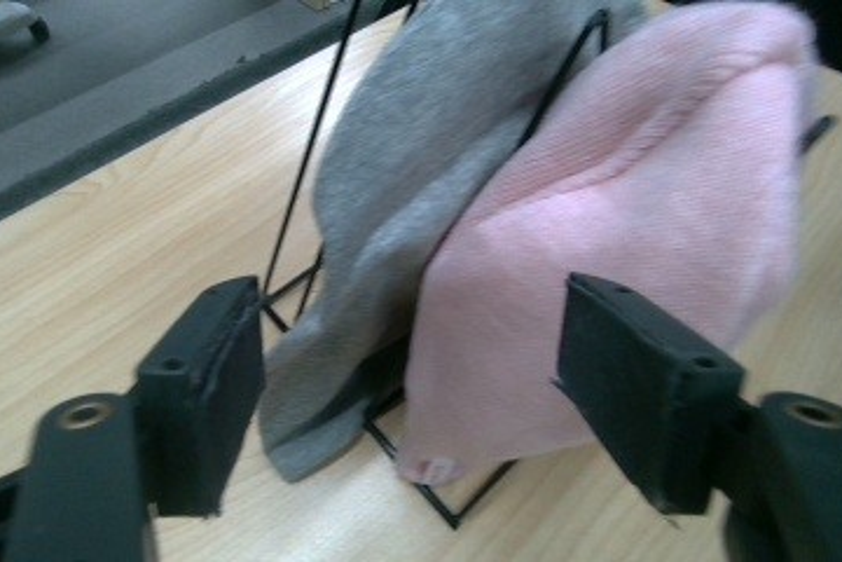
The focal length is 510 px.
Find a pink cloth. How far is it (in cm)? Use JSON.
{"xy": [639, 197], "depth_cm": 12.0}
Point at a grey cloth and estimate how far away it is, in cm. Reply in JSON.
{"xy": [433, 120], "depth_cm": 14.7}
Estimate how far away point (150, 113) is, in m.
1.296
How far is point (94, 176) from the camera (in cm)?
36.5
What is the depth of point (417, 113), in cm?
14.4
